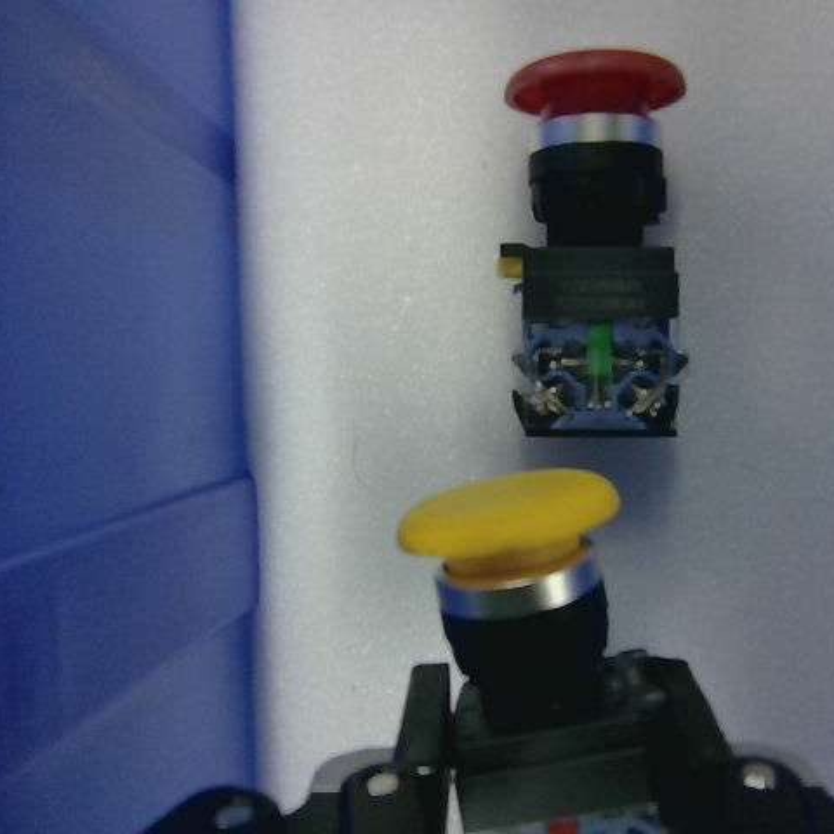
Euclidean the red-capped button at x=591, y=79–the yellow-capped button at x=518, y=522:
9.0 cm
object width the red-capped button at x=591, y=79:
1.2 cm
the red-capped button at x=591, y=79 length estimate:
3.6 cm
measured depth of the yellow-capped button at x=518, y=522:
14.3 cm
